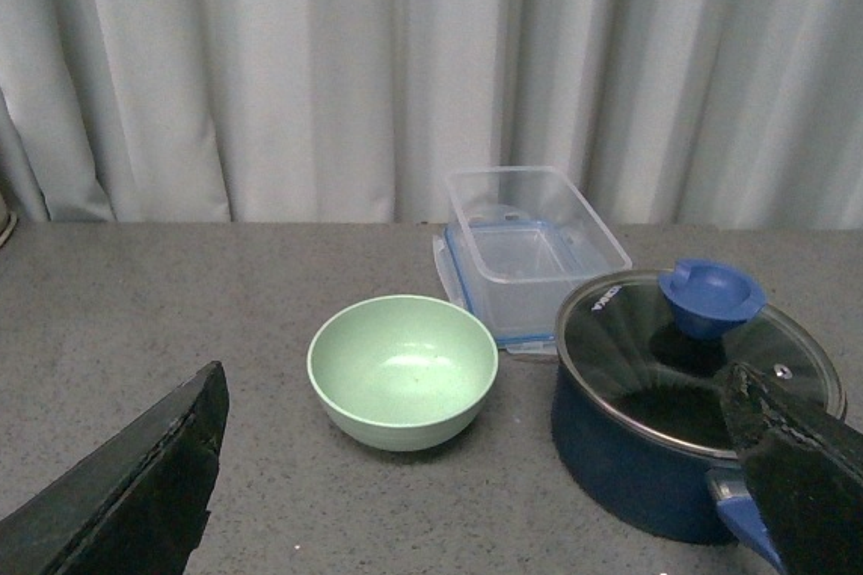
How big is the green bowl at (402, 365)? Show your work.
True span ≈ 13.2 cm
Edges: (310, 372), (495, 372)
Span in the image = 495 − 310 = 185 px
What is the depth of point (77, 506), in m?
0.068
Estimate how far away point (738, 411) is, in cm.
9.6
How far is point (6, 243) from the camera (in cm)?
69.5
